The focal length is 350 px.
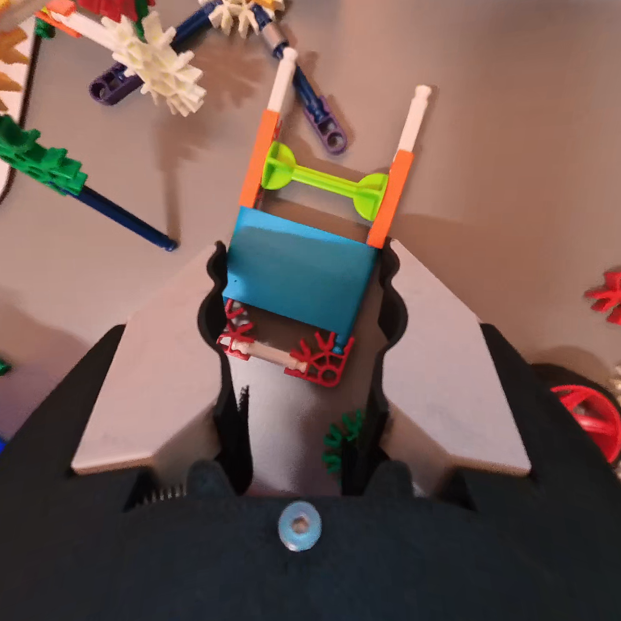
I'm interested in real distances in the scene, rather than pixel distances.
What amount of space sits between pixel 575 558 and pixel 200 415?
0.203 feet

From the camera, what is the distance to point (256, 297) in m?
0.146

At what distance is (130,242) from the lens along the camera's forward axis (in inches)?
6.41

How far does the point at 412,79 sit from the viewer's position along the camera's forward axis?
5.61 inches

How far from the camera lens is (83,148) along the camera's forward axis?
0.514 ft

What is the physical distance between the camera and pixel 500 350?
85 mm

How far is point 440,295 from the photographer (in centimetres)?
10.1

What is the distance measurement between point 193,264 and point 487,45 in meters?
0.148

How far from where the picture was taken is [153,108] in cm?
15.2

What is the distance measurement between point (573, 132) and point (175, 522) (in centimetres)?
18.7

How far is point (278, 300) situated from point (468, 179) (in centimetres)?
9.6

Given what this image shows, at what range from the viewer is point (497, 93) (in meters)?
0.141

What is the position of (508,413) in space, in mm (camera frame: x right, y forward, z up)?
(38, 71, -19)

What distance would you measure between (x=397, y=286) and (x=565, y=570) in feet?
0.220

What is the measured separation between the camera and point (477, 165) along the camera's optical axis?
0.147 metres

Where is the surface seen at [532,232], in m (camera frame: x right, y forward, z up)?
(0.094, 0.150, 0.034)

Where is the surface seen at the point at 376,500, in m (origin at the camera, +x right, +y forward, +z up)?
(0.010, 0.055, -0.027)
